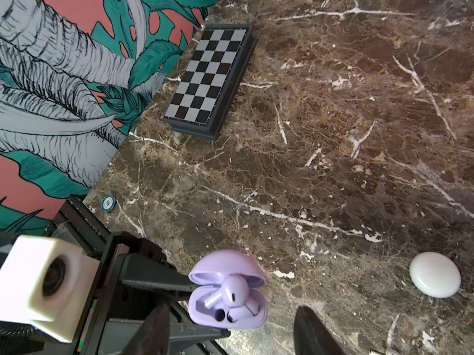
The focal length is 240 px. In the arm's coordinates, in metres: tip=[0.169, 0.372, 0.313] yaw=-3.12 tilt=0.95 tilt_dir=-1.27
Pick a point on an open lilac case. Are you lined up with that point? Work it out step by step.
Open lilac case: pixel (229, 294)
Spot straight below the gripper: (264, 312)
Gap right in the picture ~ -0.017 m
Gap up in the picture ~ 0.008 m
Picture right, in the arm's axes = (cos(yaw), sin(yaw)) = (cos(-3.12), sin(-3.12)) = (-1.000, -0.022)
Picture up, in the arm's axes = (-sin(yaw), cos(yaw)) = (0.022, -1.000)
Move = gap right * picture right + gap up * picture up = -0.017 * (-1.000, -0.022) + 0.008 * (0.022, -1.000) = (0.017, -0.008) m
New position = tip + move = (0.169, 0.372) + (0.017, -0.008) = (0.186, 0.364) m
Distance to move = sqrt(0.017**2 + (-0.008)**2) = 0.019 m
Lined up (within 0.02 m)? 0.019 < 0.02, so yes
